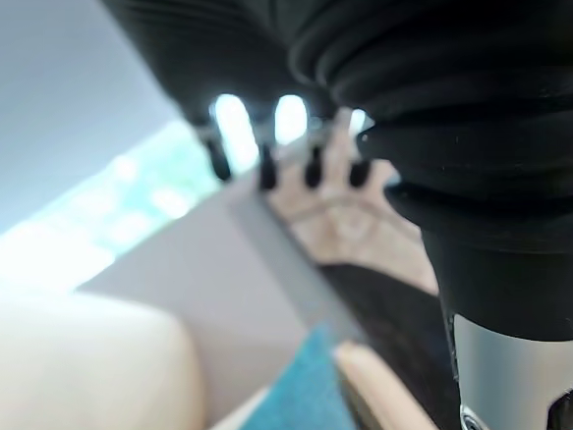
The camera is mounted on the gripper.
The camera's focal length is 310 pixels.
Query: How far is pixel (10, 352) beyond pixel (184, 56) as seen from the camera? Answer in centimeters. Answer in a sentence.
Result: Pixel (10, 352) is more remote from the camera than pixel (184, 56) by 11.4 cm.
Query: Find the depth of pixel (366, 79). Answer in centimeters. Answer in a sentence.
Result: In this image, the depth of pixel (366, 79) is roughly 6.7 cm.
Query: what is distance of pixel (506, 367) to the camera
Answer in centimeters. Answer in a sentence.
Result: Along the camera's viewing axis, pixel (506, 367) is 8.9 cm out.
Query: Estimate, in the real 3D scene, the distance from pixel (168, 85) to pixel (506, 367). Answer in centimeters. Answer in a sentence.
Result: The straight-line distance between pixel (168, 85) and pixel (506, 367) is 13.8 cm.
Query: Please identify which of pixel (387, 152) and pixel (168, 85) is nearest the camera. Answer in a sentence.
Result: When pixel (387, 152) and pixel (168, 85) are compared by distance to the camera, the closer is pixel (387, 152).
